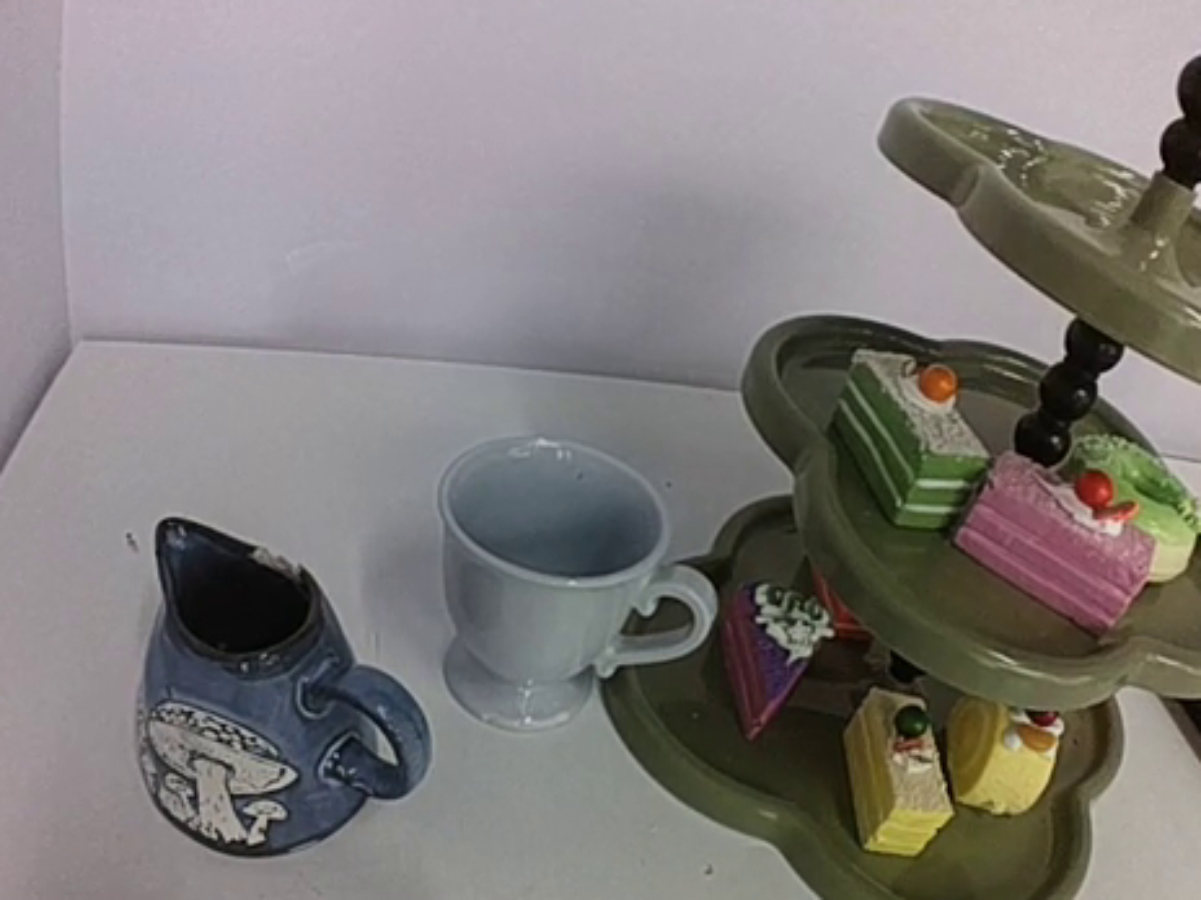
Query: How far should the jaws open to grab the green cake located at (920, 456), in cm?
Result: About 3.9cm
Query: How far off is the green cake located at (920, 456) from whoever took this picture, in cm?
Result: About 28.4cm
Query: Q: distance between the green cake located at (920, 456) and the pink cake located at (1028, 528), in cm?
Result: About 4.6cm
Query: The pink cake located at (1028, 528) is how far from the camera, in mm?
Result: About 285mm
